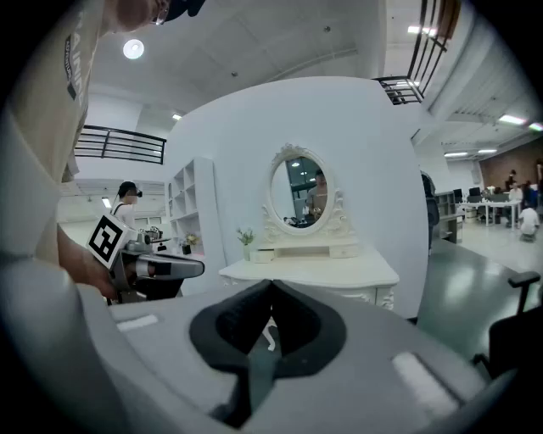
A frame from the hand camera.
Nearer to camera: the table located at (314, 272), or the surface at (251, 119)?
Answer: table located at (314, 272)
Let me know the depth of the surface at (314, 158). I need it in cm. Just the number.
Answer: 87
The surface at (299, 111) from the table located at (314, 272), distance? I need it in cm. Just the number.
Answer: 124
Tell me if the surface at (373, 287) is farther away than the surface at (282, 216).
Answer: No.
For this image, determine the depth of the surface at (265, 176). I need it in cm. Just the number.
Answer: 109
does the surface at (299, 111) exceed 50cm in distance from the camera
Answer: Yes.
